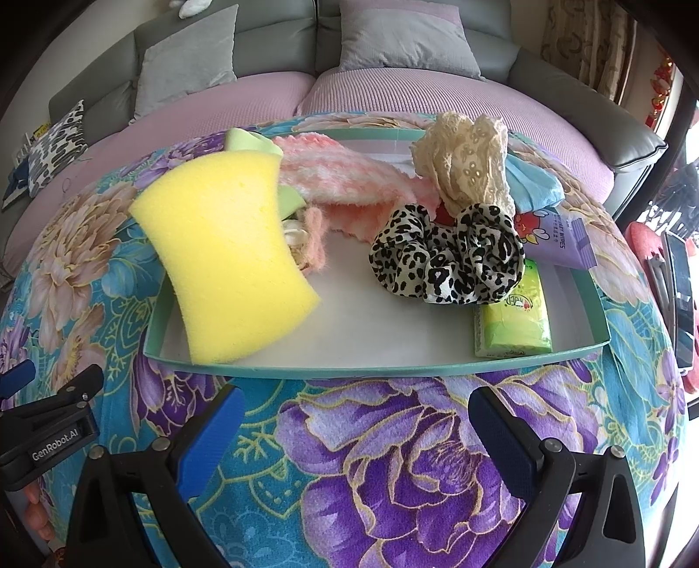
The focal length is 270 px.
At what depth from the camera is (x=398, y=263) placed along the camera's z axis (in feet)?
0.490

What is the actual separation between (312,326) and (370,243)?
0.071 metres

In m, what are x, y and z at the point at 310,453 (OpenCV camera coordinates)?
(-0.023, 0.075, 0.124)

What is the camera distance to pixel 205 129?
34.5cm

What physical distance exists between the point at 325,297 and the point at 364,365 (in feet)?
0.164

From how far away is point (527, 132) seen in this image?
0.367 meters

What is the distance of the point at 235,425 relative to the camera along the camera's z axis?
9.2 cm

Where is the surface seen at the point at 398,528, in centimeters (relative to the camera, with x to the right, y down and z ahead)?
(2.3, 11.5, 10.4)

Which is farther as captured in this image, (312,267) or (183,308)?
(312,267)

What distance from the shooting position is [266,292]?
0.410ft

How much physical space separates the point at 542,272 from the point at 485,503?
16.5cm

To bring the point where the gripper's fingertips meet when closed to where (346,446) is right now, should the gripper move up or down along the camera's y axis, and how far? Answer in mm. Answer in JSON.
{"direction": "down", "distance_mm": 36}

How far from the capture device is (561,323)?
15.0cm

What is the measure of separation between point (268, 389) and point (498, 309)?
137 millimetres

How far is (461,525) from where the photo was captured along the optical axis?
0.101 m

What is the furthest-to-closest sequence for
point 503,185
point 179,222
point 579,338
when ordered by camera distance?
point 579,338 > point 503,185 > point 179,222

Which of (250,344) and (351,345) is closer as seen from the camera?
(250,344)

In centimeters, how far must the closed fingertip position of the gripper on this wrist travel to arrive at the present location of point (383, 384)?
2.2

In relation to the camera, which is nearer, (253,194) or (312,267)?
(253,194)

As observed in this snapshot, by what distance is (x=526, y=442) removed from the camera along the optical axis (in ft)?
0.199

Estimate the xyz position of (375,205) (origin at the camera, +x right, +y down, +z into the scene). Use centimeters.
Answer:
(1.4, -6.9, 17.0)

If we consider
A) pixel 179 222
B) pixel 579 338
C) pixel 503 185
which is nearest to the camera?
pixel 179 222

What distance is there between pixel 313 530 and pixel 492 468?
0.102m

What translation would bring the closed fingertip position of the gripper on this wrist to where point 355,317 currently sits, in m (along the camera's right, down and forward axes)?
(0.000, -0.031, 0.032)

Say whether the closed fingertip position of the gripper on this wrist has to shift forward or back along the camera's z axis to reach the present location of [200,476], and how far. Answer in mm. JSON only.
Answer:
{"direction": "back", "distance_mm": 68}

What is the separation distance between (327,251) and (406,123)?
0.842 feet

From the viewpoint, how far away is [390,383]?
14.5 cm
